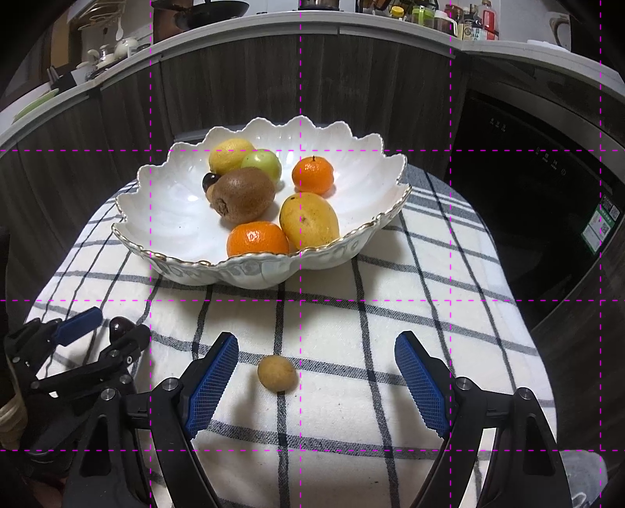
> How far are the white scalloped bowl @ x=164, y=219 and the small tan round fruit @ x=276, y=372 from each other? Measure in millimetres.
202
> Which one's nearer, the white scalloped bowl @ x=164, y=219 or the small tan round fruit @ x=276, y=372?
small tan round fruit
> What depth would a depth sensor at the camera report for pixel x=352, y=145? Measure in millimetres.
264
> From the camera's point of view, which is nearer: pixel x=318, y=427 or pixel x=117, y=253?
pixel x=318, y=427
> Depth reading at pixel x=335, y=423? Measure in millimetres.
121
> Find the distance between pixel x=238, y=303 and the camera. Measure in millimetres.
178
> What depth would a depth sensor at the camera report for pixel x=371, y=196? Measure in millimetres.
227
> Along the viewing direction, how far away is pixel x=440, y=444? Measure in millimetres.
106
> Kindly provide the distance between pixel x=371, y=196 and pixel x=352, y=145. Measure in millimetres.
88
